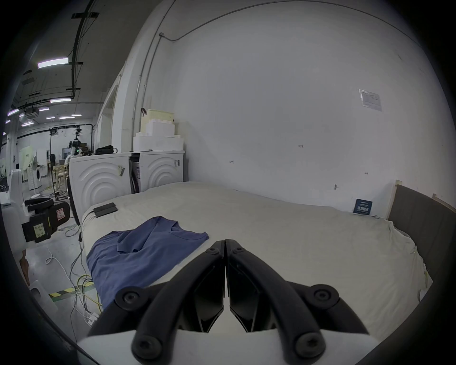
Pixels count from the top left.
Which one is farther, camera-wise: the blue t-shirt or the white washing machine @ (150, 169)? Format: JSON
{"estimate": "white washing machine"}

